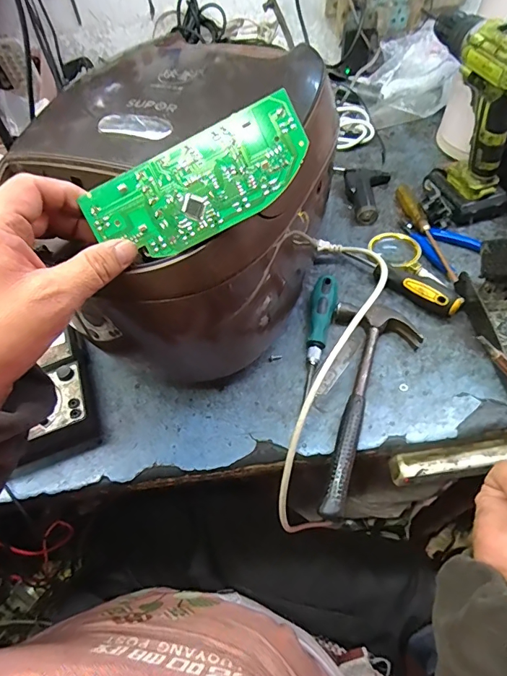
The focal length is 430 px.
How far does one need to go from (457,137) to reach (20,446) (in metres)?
0.782

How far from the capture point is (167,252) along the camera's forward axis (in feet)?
0.971

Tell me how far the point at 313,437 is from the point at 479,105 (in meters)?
0.470

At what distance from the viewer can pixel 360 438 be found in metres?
0.441

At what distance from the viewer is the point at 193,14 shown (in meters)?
0.759

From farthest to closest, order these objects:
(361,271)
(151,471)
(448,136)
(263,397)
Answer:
(448,136) → (361,271) → (263,397) → (151,471)

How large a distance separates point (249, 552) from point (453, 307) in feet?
1.258

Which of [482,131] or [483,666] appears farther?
[482,131]

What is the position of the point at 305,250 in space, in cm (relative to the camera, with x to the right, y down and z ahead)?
(6.4, -10.7, 53.0)

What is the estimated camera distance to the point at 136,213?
292 millimetres

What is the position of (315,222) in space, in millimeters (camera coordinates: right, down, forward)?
(77, -145, 536)

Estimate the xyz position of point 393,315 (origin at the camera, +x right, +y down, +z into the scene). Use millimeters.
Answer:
(165, -26, 504)

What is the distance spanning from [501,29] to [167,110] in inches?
16.26

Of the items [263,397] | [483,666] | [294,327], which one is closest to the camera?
[483,666]

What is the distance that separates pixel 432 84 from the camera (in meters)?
0.777

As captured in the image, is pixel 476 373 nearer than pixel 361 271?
Yes

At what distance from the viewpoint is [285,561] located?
530 millimetres

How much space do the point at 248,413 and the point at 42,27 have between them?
795 mm

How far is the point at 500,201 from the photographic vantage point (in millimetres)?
608

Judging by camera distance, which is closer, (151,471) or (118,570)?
(151,471)

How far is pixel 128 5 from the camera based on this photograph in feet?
2.585

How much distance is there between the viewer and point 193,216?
0.954 feet

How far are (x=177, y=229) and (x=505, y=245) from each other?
0.369 metres
